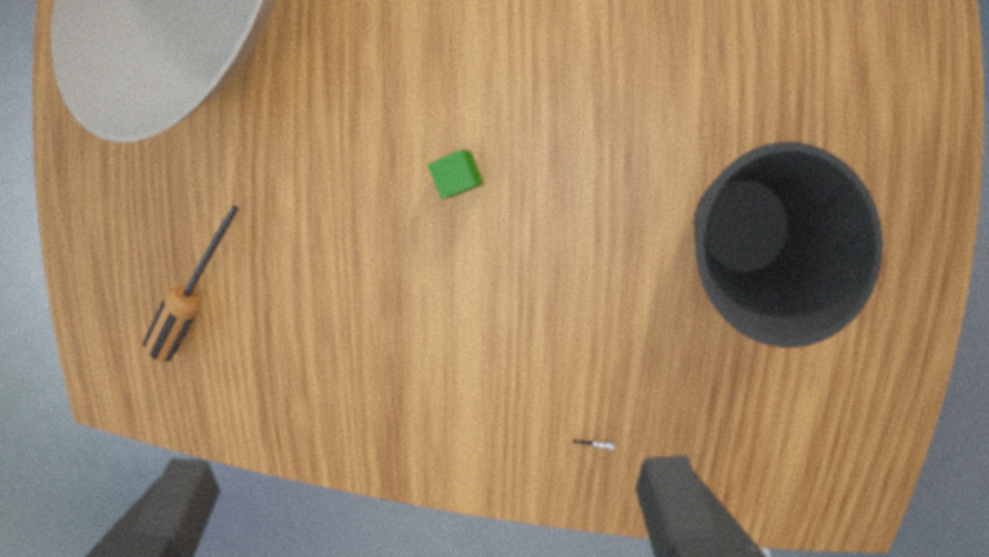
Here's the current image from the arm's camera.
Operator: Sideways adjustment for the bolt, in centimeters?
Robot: right 7.6
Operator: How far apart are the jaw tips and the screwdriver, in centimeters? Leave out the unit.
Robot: 26.0
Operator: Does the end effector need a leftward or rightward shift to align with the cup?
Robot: right
